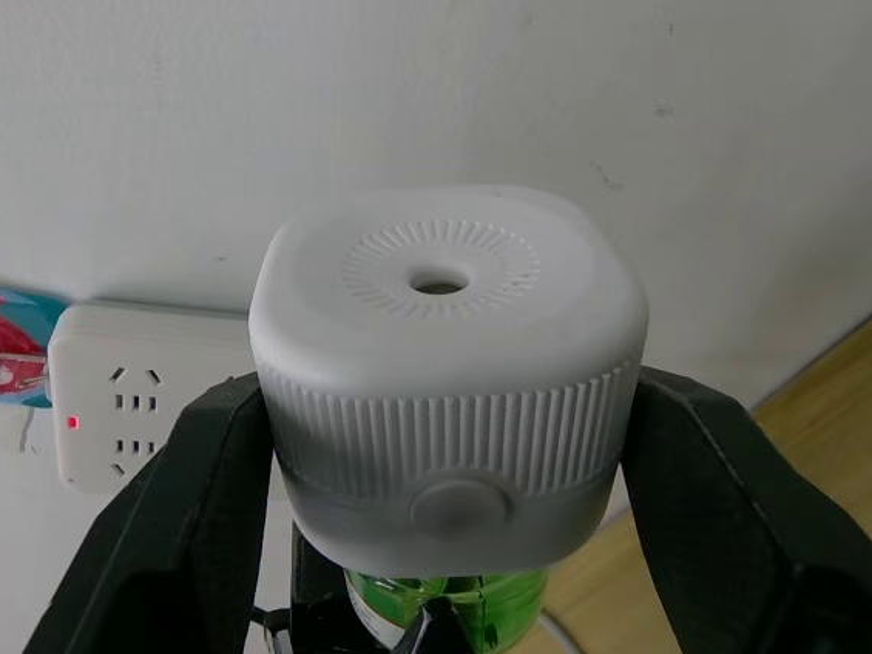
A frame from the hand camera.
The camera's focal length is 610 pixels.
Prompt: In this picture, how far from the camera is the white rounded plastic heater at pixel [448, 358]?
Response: 72 millimetres or so.

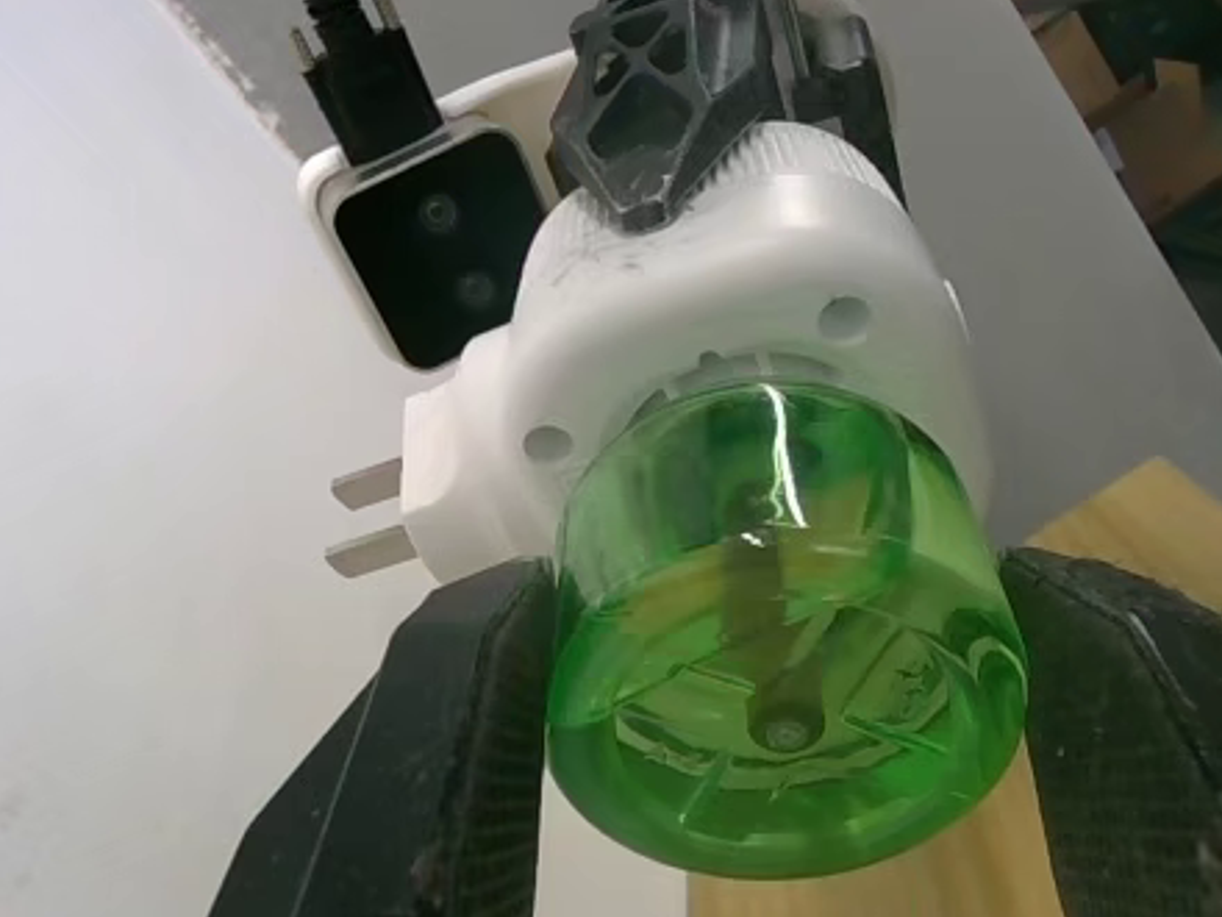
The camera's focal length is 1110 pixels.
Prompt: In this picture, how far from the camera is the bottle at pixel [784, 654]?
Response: 90 millimetres or so.

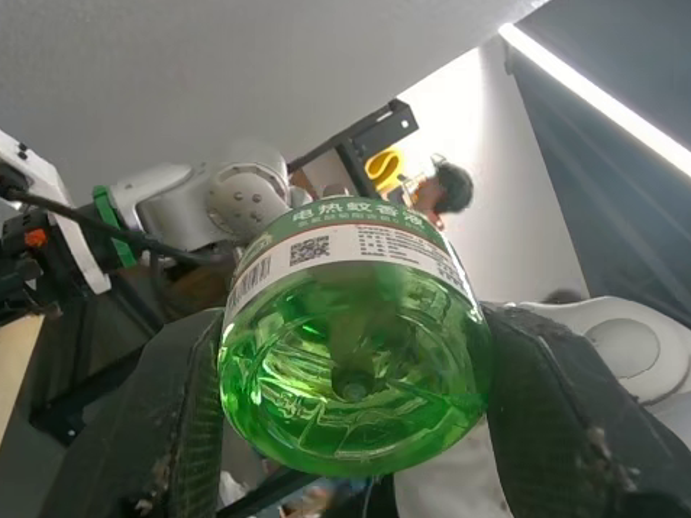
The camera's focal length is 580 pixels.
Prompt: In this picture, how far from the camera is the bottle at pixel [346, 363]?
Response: 89 millimetres or so.

